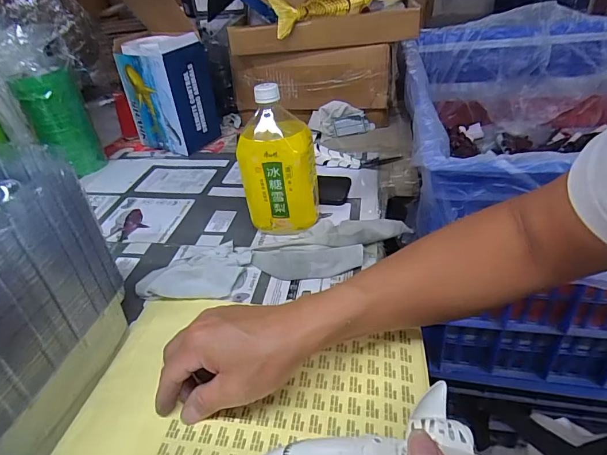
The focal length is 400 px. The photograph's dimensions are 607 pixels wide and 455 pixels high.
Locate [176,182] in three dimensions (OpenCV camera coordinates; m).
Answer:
(-0.235, -0.082, 0.715)

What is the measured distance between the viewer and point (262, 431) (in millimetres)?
338

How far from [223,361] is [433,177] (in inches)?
13.36

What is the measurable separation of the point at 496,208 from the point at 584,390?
523mm

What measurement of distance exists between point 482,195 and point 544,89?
86.1 cm

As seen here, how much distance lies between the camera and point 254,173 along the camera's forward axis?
0.505m

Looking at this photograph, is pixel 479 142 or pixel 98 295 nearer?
pixel 98 295

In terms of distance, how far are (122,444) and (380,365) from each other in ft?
0.772

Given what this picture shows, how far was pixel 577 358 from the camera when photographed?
68.4 cm

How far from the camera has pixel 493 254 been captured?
352mm

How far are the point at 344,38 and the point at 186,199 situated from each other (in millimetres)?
440

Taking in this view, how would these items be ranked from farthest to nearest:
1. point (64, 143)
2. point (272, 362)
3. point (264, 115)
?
point (64, 143) > point (264, 115) > point (272, 362)

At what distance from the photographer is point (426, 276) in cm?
35.6

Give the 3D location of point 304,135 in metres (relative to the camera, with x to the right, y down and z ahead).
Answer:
(0.000, -0.116, 0.494)

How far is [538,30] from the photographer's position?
107.2 cm

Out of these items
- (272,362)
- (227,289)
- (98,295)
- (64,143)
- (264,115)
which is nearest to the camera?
(272,362)

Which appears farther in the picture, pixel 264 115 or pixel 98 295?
pixel 264 115

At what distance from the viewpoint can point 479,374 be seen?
2.386 feet

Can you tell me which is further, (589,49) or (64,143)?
(589,49)

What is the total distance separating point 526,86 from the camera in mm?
1140

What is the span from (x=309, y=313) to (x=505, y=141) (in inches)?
44.47

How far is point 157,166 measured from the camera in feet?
2.560

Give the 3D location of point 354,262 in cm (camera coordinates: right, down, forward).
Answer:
(6.2, 4.3, 49.5)
